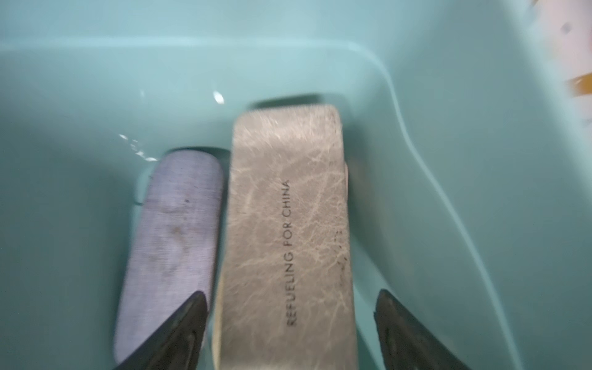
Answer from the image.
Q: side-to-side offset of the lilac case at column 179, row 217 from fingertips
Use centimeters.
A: left 8.8
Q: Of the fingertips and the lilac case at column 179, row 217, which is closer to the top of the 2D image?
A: the lilac case at column 179, row 217
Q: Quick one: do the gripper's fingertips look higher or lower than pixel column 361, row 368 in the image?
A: higher
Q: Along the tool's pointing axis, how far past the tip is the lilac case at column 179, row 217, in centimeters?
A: 6.9
